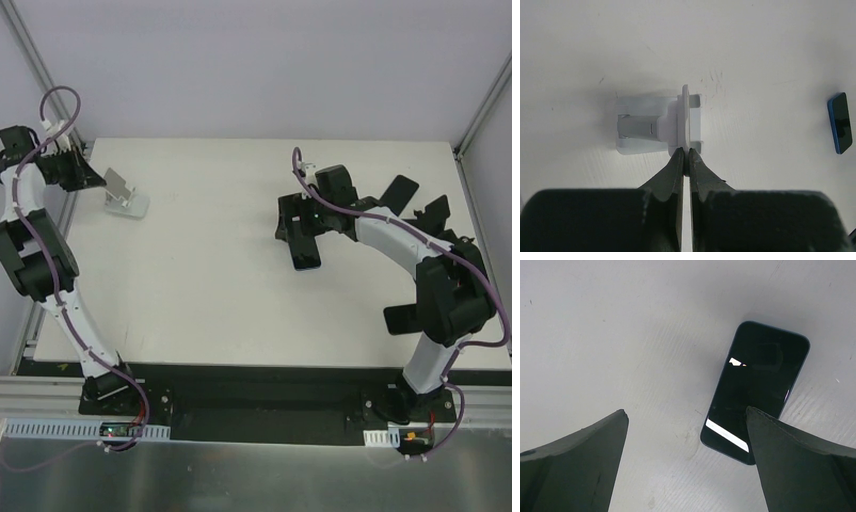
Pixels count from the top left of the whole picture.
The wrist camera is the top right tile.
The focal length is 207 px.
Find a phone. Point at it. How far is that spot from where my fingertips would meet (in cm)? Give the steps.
Where the fingertips would meet: at (687, 152), depth ≈ 14.9 cm
Phone: at (840, 129), depth ≈ 50.0 cm
Ahead = object depth − fingertip depth = 50.0 − 14.9 = 35.1 cm
Right of the fingertips ≈ 37.1 cm
Down from the fingertips ≈ -1.6 cm
Total distance = √(ahead² + right² + down²) = √(35.1² + 37.1² + (-1.6)²) = 51.1 cm
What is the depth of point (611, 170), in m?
0.253
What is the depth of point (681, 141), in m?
0.148
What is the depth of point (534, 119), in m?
0.213
